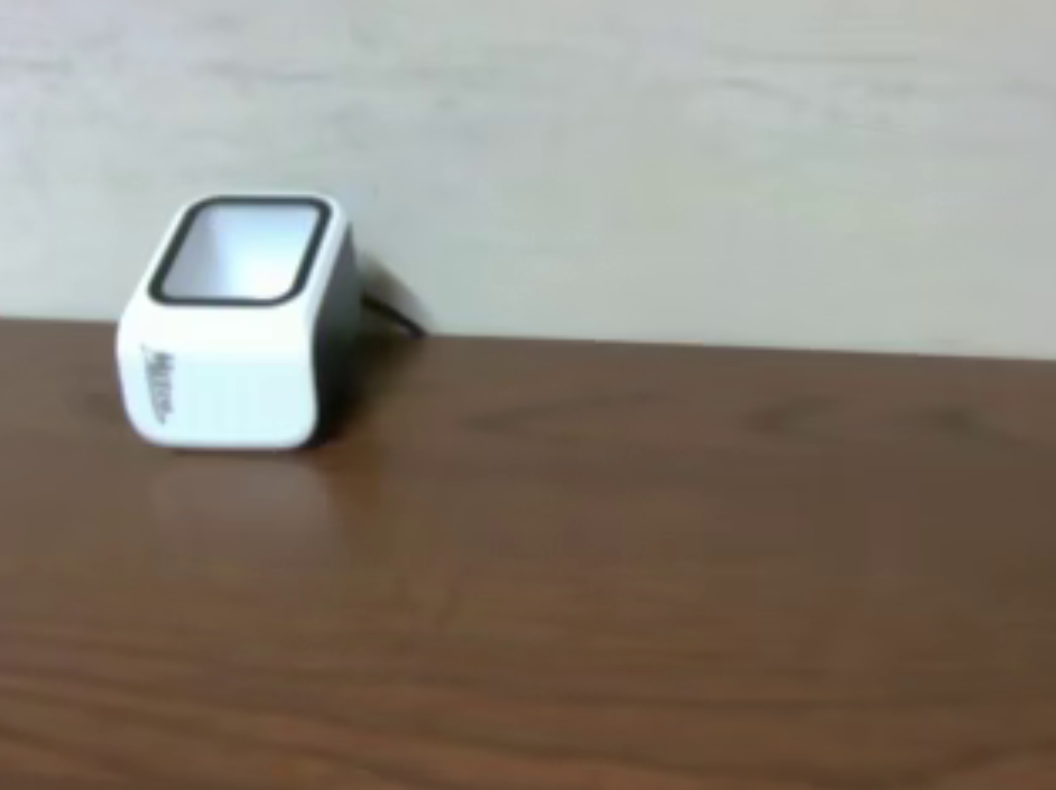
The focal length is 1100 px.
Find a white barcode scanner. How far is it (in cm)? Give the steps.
Pixel: (243, 307)
Edge pixels: (122, 322), (354, 322)
Apparent span = 354 − 122 = 232 px
Real span ≈ 10.1 cm
Depth = focal length × real span / apparent span = 1100 × 10.1 / 232 = 47.9 cm
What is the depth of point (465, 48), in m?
0.542
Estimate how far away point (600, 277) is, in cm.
59.7
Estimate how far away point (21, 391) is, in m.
0.548
